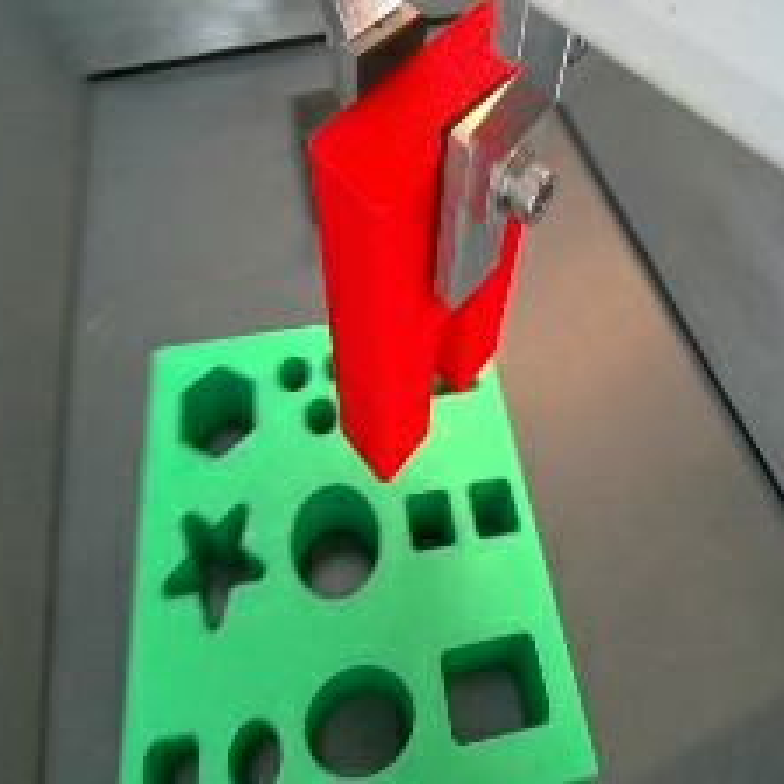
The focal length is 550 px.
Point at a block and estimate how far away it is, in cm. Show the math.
Position in the image: (306, 610)
Opposite edges: (138, 554), (540, 554)
Span in pixels = 540 - 138 = 402 px
True span ≈ 23.0 cm
Distance = focal length × true span / span in pixels = 550 × 23.0 / 402 = 31.5 cm
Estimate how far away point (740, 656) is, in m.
0.340
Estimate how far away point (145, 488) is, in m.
0.328
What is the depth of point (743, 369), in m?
0.421
